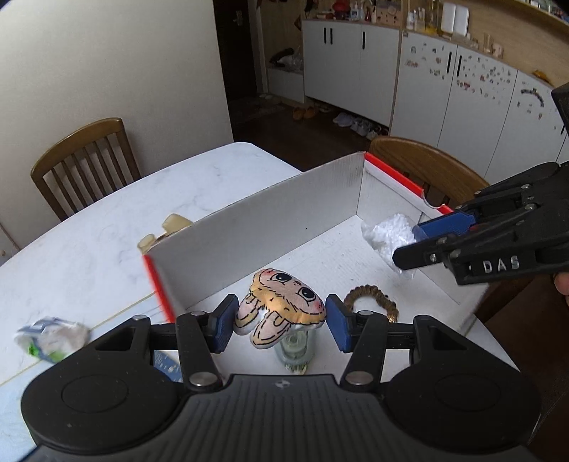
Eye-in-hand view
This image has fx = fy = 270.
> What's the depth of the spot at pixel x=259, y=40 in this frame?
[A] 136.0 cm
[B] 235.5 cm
[B] 235.5 cm
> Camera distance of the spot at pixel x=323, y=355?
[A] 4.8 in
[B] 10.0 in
[B] 10.0 in
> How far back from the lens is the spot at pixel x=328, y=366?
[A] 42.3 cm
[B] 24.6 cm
[B] 24.6 cm
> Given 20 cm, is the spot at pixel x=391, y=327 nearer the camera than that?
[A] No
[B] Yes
[B] Yes
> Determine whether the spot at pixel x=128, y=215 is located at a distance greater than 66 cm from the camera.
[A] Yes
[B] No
[B] No
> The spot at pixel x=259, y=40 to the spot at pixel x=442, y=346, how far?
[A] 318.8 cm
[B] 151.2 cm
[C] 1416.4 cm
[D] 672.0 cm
[A] 318.8 cm
